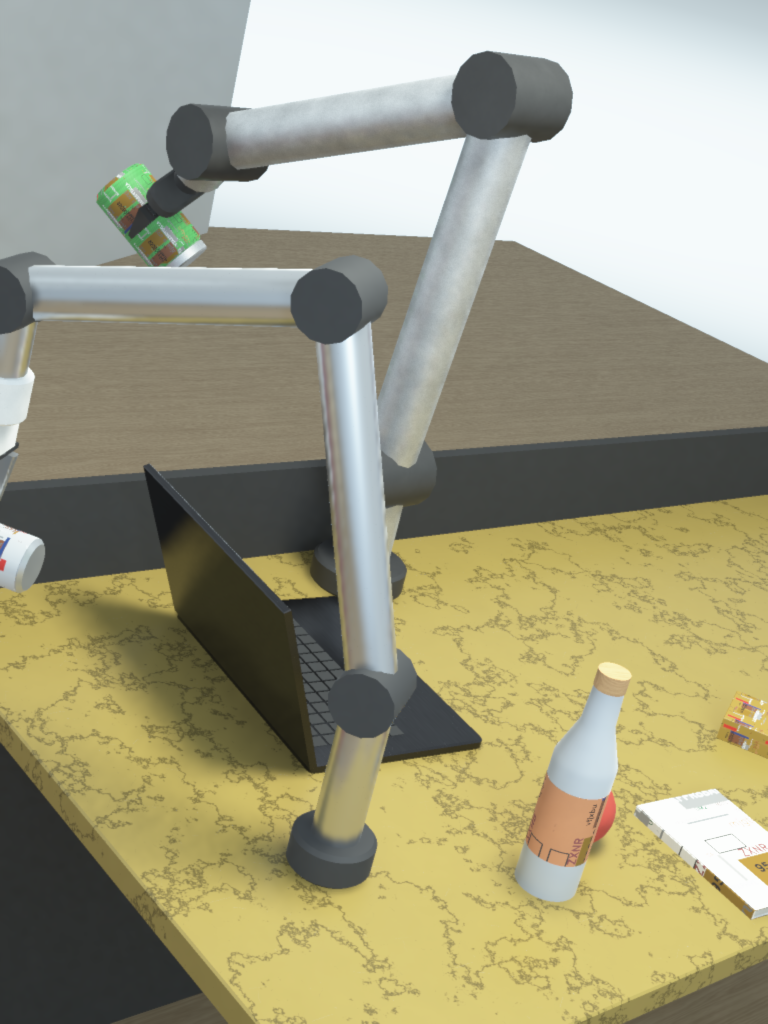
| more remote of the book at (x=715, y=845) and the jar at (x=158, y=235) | jar |
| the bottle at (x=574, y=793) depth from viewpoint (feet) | 4.5 |
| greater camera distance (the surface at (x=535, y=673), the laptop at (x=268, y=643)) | surface at (x=535, y=673) |
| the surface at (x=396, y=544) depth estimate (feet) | 6.8 |
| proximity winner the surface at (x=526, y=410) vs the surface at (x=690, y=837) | surface at (x=690, y=837) |
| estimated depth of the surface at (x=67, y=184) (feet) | 17.1 |
